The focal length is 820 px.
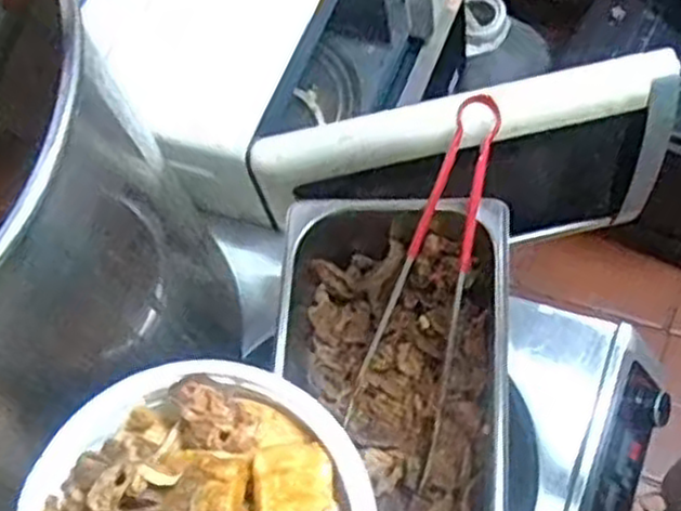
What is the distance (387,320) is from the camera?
664 millimetres

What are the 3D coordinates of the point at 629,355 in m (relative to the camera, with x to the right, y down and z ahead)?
(0.247, 0.086, 0.673)

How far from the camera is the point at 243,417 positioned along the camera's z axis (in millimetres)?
378

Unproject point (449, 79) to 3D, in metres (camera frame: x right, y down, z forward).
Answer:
(0.148, -0.224, 1.120)

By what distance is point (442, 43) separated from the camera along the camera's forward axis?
106.2 centimetres

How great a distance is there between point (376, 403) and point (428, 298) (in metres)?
0.096

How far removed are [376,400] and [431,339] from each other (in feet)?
0.223

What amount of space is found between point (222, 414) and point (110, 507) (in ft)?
0.209

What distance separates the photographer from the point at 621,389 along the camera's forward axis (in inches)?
26.22

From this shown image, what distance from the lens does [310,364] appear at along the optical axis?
64.5 cm

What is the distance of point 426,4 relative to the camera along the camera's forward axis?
100.0cm

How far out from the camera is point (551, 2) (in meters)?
1.792

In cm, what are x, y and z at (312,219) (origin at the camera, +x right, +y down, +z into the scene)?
(-2.0, -2.5, 66.2)

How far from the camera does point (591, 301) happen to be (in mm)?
1578

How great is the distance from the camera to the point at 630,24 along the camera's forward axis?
1422 mm
